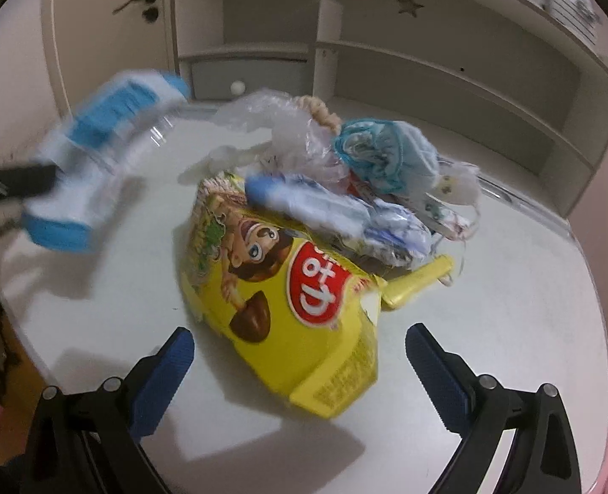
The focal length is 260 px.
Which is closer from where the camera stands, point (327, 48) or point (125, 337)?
point (125, 337)

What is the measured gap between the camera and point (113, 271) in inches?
7.31

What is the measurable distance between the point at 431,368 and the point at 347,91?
509 mm

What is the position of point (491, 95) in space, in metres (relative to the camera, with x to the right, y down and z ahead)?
(0.251, -0.207, 0.235)

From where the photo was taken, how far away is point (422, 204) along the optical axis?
0.617 ft

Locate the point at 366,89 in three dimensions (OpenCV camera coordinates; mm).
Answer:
(122, -308, 428)

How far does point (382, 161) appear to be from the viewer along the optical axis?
0.610 ft

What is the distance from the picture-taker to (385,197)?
0.20 m

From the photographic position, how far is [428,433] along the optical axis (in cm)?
11.2

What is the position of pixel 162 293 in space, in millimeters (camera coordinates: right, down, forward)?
(-110, 36, 179)

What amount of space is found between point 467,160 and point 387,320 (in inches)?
12.77

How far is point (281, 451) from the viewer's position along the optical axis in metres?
0.11

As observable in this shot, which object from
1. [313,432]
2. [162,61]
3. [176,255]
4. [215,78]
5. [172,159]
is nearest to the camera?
[313,432]

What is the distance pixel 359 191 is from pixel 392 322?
0.10 metres

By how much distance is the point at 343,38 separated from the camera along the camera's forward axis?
360mm

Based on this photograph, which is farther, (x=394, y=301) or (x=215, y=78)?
(x=215, y=78)

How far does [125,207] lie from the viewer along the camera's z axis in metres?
0.23

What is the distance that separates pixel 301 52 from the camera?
297 millimetres

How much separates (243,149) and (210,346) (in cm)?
22.9

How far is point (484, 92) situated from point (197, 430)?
1.487ft

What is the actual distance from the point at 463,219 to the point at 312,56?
0.30 metres

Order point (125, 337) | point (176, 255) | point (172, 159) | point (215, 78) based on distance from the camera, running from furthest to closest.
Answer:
point (215, 78) > point (172, 159) > point (176, 255) > point (125, 337)

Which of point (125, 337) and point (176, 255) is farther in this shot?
point (176, 255)
